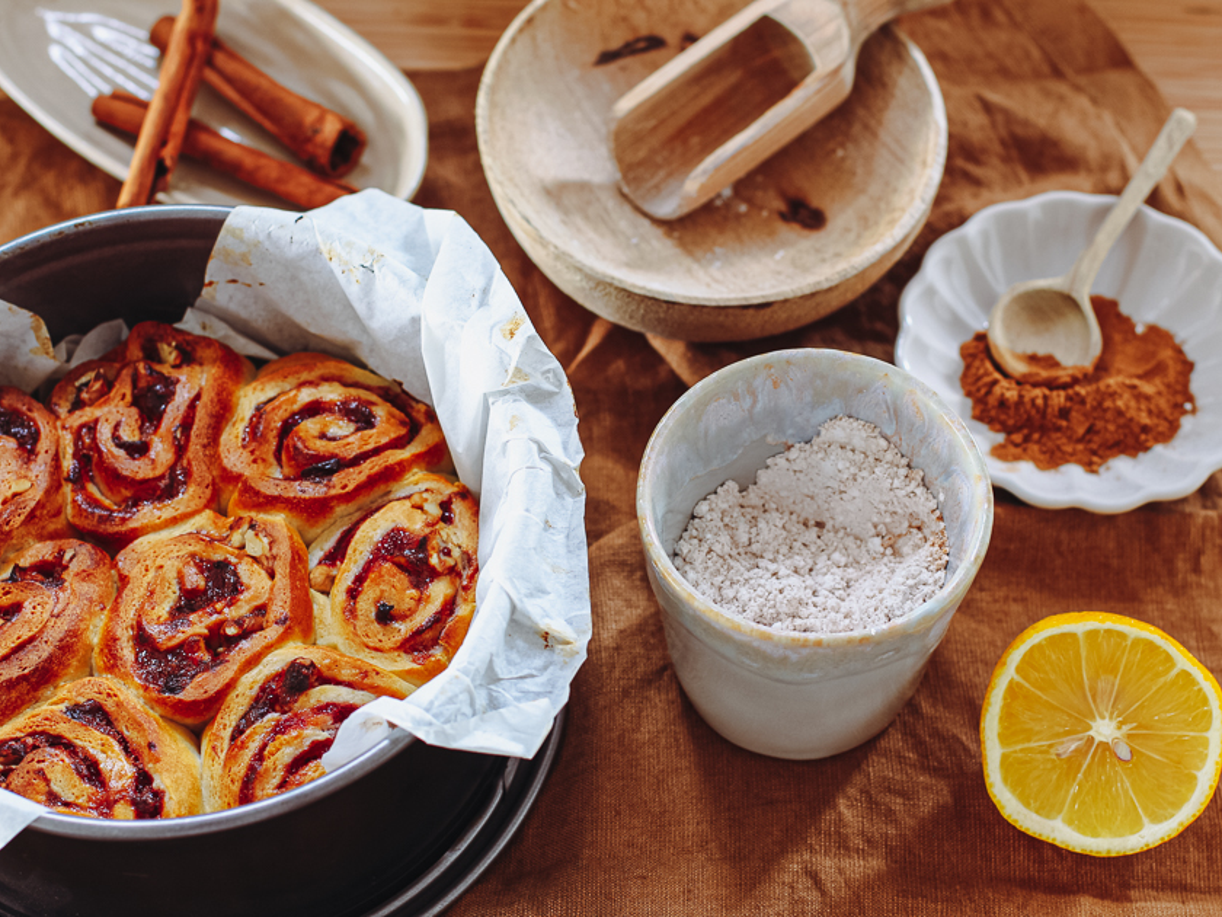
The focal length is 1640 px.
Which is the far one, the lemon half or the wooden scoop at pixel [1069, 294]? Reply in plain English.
Seen from the camera, of the lemon half and the wooden scoop at pixel [1069, 294] the further one is the wooden scoop.

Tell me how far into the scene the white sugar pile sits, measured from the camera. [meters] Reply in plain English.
From where the picture was taken, the white sugar pile is about 0.410 metres away.

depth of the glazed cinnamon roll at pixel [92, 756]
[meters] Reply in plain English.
The glazed cinnamon roll at pixel [92, 756] is at a depth of 0.365 metres.

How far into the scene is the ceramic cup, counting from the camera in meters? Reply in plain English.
Looking through the camera, the ceramic cup is about 0.372 metres away.

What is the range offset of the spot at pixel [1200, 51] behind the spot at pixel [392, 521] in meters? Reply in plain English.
Along the optical axis, the spot at pixel [1200, 51] is offset behind the spot at pixel [392, 521] by 0.172 metres.

